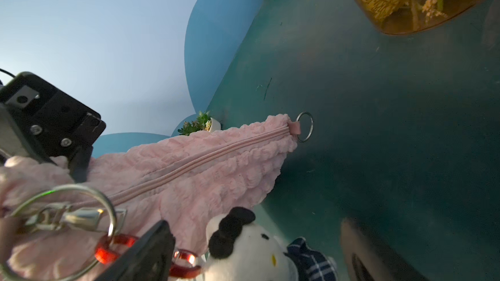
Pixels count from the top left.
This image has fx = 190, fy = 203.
### If a strip of tape covers one side edge of the picture far enough to hide the zipper at 199,163 but not the silver clasp at 71,217, which edge is it on: right or left?
right

### After a 90-degree counterclockwise rotation of the image, is the zipper at 199,163 positioned above or below the silver clasp at 71,217?
above

### Suppose a lens blur is added that grows stronger with distance from the camera. Which of the zipper at 199,163 or the silver clasp at 71,217 would be more blurred?
the zipper

